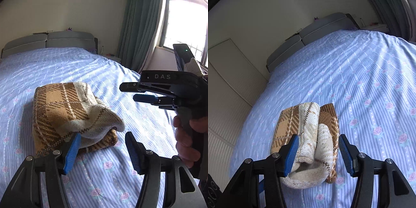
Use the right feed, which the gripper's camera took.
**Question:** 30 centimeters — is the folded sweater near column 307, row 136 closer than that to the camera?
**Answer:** yes

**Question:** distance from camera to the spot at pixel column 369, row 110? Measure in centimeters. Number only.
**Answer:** 21.2

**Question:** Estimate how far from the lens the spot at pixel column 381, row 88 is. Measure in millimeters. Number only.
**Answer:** 223

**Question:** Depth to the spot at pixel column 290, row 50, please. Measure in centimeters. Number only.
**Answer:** 154.9

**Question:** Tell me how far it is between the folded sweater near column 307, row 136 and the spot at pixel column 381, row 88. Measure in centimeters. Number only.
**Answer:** 23.4

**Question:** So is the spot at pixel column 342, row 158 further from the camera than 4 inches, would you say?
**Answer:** yes

